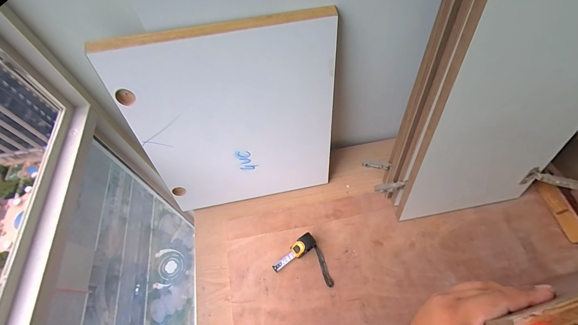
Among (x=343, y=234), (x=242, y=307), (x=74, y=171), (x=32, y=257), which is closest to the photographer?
(x=32, y=257)

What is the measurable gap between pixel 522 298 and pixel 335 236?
470 mm

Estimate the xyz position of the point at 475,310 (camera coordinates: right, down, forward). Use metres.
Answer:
(0.169, 0.135, 0.244)

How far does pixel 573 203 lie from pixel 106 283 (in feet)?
3.697

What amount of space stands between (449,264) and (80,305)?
0.801m

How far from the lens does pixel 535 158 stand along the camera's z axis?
63.2 cm

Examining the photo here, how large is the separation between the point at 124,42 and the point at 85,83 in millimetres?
187

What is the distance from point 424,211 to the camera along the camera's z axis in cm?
71.7

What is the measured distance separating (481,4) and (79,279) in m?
0.801

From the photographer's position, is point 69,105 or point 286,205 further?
point 286,205

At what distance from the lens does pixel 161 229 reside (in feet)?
2.830

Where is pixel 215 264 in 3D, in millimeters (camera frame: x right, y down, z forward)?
(-191, 265, 676)

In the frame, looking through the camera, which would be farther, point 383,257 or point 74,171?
point 383,257

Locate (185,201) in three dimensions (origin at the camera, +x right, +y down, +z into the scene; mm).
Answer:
(-283, 108, 709)

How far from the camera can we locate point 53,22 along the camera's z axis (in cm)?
46.6

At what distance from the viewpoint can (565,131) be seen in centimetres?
57.4

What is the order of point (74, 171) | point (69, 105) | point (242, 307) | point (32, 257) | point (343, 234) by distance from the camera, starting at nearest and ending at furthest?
point (32, 257) < point (74, 171) < point (69, 105) < point (242, 307) < point (343, 234)

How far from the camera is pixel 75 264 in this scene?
47.4 centimetres

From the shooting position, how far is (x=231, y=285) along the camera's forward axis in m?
0.641

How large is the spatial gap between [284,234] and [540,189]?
71.1cm

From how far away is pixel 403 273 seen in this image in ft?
2.126

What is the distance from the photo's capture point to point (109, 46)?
0.421 m

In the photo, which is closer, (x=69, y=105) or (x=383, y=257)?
(x=69, y=105)
